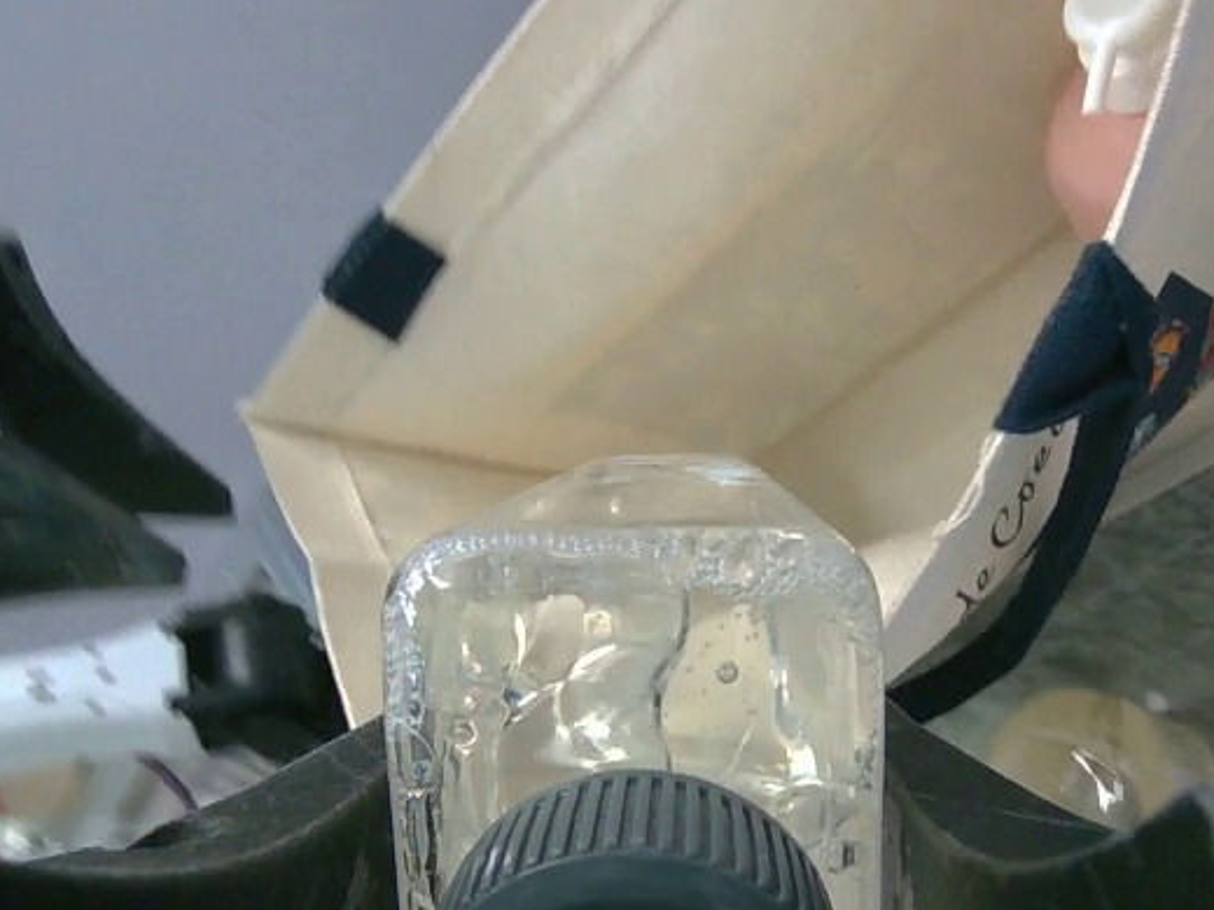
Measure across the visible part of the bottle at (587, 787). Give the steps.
Actual size ≈ 4.7 cm
Endpoints: (393, 787), (881, 787)
Apparent size = 881 − 393 = 488 px
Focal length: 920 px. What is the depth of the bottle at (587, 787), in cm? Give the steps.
Depth = focal length × actual size ÷ apparent size = 920 × 4.7 ÷ 488 = 8.9 cm
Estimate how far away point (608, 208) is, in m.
0.330
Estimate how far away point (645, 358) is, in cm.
39.9
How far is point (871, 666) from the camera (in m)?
0.089
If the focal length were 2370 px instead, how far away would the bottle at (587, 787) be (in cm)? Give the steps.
Depth = focal length × actual size ÷ apparent size = 2370 × 4.7 ÷ 488 = 22.8 cm
